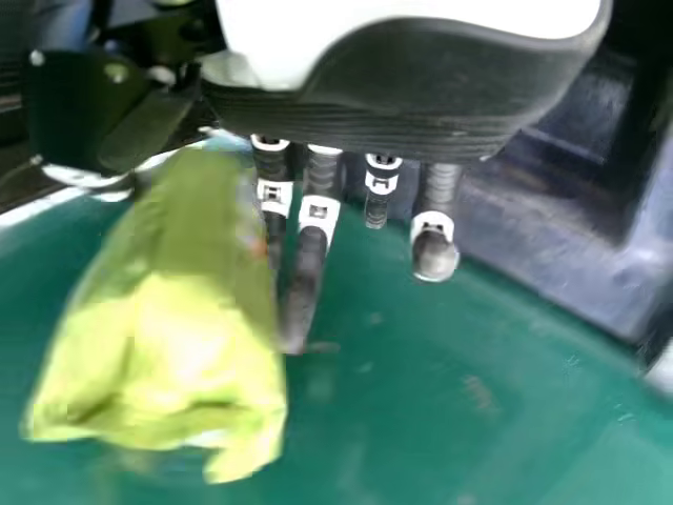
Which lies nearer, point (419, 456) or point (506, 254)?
point (419, 456)

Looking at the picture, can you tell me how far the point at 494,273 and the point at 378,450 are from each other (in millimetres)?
143

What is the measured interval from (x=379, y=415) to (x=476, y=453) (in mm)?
36

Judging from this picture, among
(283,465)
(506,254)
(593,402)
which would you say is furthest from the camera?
(506,254)

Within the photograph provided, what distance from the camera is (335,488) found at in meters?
0.100

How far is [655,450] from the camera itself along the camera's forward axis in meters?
0.131

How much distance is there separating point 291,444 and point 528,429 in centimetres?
8.8

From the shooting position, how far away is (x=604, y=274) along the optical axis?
0.626ft

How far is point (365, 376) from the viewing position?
143mm

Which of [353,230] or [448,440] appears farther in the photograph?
[353,230]

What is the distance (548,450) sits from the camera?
0.412 feet

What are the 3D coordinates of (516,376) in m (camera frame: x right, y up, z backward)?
(0.066, -0.056, -0.159)

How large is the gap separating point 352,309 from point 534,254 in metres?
0.111

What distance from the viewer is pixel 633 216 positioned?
18.0 centimetres

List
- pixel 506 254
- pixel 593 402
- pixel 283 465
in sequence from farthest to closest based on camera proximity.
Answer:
pixel 506 254
pixel 593 402
pixel 283 465

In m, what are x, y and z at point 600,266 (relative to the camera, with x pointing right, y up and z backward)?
(0.127, -0.011, -0.191)

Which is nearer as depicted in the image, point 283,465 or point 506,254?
point 283,465

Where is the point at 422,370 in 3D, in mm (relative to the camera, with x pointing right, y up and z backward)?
(22, -49, -151)

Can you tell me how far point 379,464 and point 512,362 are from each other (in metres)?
0.085

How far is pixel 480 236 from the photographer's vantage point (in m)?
0.229

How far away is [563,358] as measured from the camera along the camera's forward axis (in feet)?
0.575

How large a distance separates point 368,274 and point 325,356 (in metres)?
0.066

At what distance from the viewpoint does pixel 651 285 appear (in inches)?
6.92
